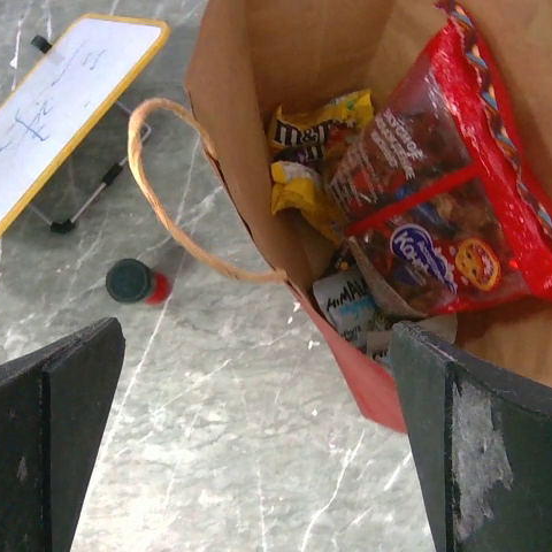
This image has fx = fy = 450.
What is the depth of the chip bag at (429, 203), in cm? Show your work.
Physical span ~ 14.3 cm
Opposite edges: (354, 242), (522, 157)
Apparent span = sqrt((522 - 354)**2 + (242 - 157)**2) = 188 px
Depth = focal length * physical span / apparent span = 450 * 14.3 / 188 = 34.2 cm
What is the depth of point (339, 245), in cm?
47.1
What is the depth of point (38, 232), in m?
0.493
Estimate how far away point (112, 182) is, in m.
0.499
